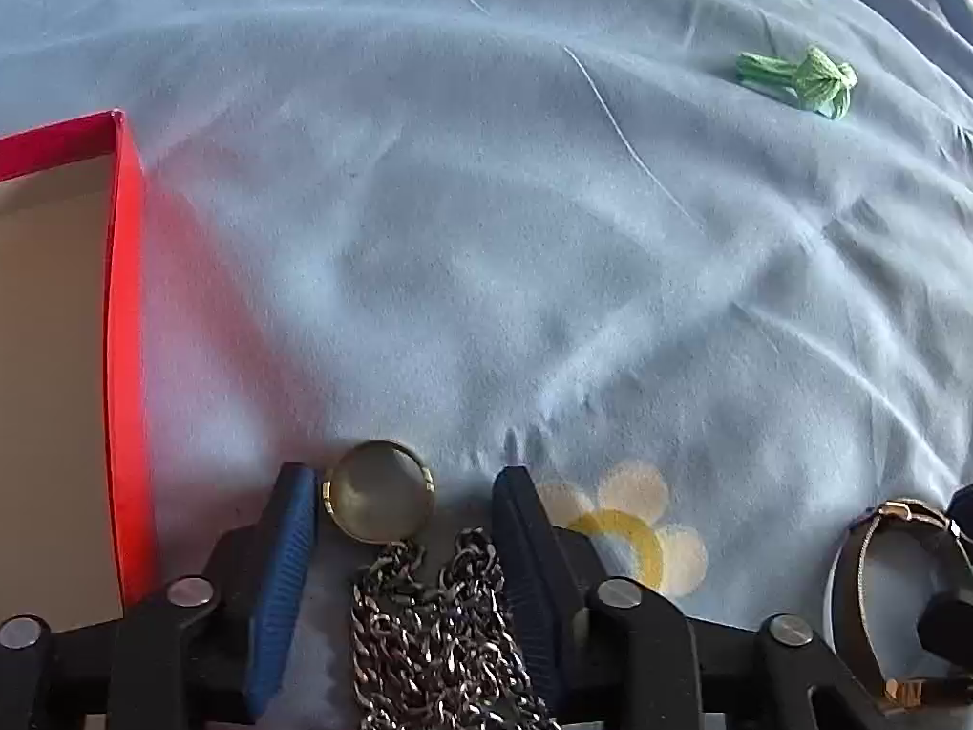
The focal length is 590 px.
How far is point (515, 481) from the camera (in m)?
0.11
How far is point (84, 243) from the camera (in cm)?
14.2
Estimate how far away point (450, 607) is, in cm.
11.0
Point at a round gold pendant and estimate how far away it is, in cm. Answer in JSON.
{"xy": [378, 489], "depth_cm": 12.0}
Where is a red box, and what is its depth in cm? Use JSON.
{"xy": [128, 316], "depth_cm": 12.2}
